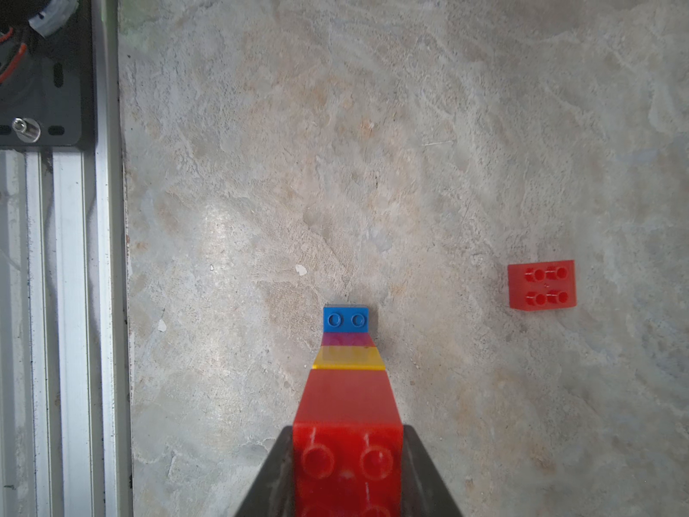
Operator: Where along the depth axis is pixel x=558, y=60, counting from the camera, in mm?
Robot: 234
Operator: Where along the depth axis is pixel x=562, y=311, counting from the camera, in mm?
Robot: 227
Operator: Where along the depth axis is pixel x=122, y=279, counting from the camera, in mm?
Robot: 219
Operator: Where along the depth axis is pixel x=180, y=141, counting from the camera, in mm?
Robot: 224
Operator: Where along the depth axis is pixel x=547, y=32, counting from the camera, in mm?
Robot: 234
Operator: Where along the depth axis is pixel x=358, y=420, counting from the camera, in mm?
Robot: 81
